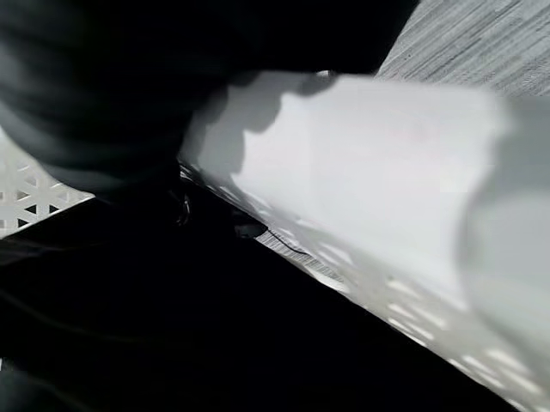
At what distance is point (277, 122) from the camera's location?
2.73 inches

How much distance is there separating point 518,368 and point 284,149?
0.073 metres

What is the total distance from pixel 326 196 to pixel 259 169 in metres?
0.021

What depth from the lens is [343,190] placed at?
62 mm

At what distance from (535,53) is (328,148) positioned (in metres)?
0.805

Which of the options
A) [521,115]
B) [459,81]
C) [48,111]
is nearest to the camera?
[521,115]

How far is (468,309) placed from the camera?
54 mm

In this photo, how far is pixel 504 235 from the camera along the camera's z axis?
4.6 cm

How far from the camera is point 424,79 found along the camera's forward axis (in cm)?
69.3

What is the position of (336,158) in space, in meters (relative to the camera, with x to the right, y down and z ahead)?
(0.017, -0.014, 0.061)

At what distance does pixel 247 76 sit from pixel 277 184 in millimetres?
31

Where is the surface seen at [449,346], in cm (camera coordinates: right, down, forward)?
(5.3, 3.6, 7.7)

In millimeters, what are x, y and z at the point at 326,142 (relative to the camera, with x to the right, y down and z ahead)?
(15, -18, 62)

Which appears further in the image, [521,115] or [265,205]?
[265,205]

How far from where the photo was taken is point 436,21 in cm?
73.0

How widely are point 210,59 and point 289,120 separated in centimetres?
2.4

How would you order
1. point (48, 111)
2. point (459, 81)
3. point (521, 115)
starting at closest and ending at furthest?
1. point (521, 115)
2. point (48, 111)
3. point (459, 81)

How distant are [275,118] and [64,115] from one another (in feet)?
0.168

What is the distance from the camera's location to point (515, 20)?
59.6 cm

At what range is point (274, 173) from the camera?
7.2 cm

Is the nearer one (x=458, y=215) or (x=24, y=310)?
(x=458, y=215)

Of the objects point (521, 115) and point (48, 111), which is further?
point (48, 111)

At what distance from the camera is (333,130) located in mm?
61
